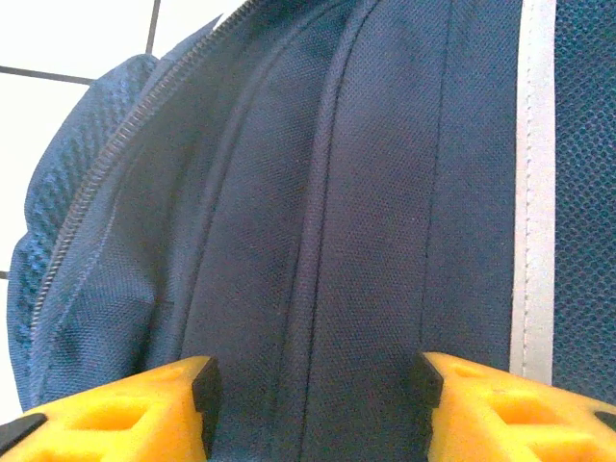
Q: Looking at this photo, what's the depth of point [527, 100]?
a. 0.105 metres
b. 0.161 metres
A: a
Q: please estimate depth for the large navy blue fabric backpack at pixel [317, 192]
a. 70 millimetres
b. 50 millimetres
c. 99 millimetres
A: c
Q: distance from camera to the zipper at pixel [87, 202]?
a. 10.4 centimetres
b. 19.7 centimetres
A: a
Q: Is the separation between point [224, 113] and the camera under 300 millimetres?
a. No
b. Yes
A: b
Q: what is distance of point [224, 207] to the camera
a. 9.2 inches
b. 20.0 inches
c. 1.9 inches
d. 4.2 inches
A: d
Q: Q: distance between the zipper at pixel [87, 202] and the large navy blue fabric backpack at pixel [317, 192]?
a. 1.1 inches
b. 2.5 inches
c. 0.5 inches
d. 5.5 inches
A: b
